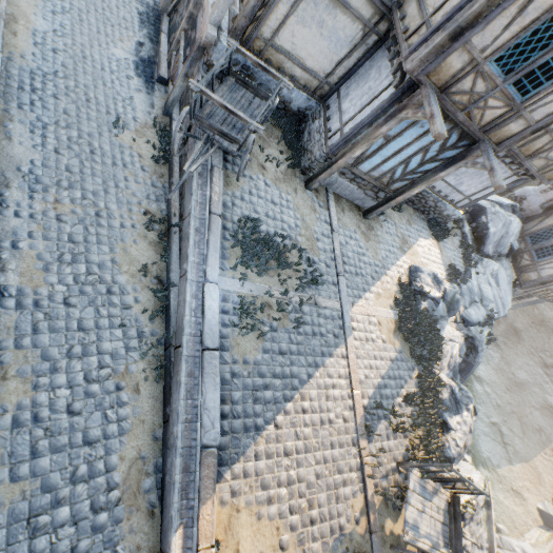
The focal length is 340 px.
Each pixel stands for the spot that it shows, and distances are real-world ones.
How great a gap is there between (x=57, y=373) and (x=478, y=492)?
9.38m

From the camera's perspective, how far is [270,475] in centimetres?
659

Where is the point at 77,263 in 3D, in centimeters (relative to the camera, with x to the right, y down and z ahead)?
(-415, -28, 703)

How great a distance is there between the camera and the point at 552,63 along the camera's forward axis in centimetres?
681

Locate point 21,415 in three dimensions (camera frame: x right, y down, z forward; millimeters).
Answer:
(-4022, 2180, 5421)

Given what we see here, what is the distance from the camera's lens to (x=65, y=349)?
619 centimetres

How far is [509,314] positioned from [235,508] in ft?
129

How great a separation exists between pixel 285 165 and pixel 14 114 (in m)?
6.84

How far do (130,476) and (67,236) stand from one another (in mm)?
4871

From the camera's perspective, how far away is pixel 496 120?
26.5ft

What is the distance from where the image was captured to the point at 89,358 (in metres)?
6.32

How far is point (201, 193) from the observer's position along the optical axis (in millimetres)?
7736

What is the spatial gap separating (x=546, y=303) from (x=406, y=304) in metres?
37.4

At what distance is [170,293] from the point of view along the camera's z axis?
7588 millimetres

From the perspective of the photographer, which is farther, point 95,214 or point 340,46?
point 340,46

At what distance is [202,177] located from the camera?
790 centimetres

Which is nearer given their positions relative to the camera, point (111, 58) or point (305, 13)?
point (305, 13)

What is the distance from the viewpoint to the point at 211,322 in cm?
673

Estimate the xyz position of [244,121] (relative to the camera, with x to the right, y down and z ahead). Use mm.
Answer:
(-695, -3401, 7254)

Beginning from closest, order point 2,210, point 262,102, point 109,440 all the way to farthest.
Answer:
point 109,440 → point 2,210 → point 262,102

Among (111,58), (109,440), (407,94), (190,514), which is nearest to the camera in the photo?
(190,514)

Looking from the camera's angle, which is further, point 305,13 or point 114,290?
point 305,13

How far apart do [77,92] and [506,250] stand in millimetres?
19852
